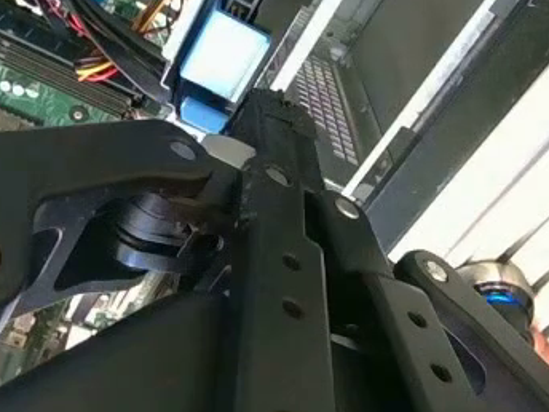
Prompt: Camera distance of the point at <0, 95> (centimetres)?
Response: approx. 36.3 centimetres

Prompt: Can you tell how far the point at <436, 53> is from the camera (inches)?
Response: approx. 10.3 inches

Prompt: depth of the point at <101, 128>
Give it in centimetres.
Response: approx. 10.3 centimetres

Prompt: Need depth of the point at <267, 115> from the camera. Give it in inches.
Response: approx. 5.9 inches

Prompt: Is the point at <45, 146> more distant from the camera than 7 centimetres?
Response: yes

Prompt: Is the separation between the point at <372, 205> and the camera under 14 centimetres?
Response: no

